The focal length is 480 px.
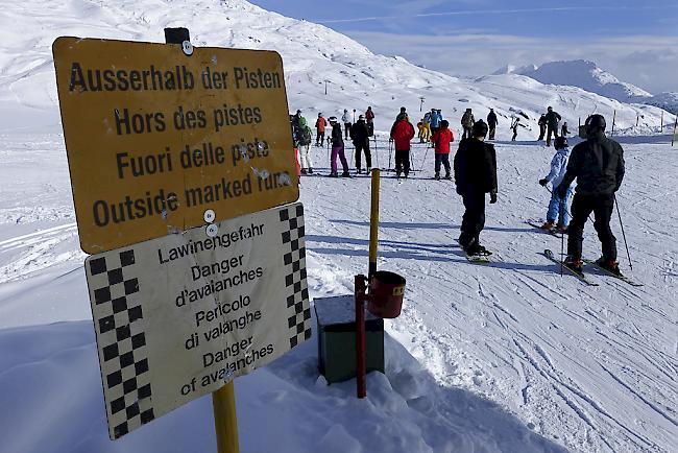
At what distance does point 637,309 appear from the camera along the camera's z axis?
216 inches

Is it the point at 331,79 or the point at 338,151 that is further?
the point at 331,79

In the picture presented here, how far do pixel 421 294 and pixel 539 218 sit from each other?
15.1 feet

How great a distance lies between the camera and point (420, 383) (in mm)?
3852

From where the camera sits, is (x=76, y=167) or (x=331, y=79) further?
(x=331, y=79)

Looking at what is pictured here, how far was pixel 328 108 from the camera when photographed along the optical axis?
43469 millimetres

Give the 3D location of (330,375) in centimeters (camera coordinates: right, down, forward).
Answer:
(-7, 110, 355)

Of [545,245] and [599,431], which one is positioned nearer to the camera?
[599,431]

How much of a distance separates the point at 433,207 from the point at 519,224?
201cm

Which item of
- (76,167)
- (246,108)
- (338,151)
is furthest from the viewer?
(338,151)

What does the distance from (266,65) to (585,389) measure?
372 cm

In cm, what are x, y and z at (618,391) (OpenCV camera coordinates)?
(233, 138, 402)

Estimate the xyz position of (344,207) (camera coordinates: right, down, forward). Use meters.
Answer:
(0.12, -0.42, 10.49)

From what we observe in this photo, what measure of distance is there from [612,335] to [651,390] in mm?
889

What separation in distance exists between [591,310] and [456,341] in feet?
6.07

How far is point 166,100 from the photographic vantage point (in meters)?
1.66

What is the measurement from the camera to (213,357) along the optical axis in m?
1.88

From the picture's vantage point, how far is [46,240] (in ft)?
25.1

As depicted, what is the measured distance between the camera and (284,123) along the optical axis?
2.08 metres

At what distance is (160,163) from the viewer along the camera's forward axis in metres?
1.66

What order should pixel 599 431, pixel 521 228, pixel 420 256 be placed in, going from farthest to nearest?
1. pixel 521 228
2. pixel 420 256
3. pixel 599 431

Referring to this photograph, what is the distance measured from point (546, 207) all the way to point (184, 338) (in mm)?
9794

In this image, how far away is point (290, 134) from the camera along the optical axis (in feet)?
7.00
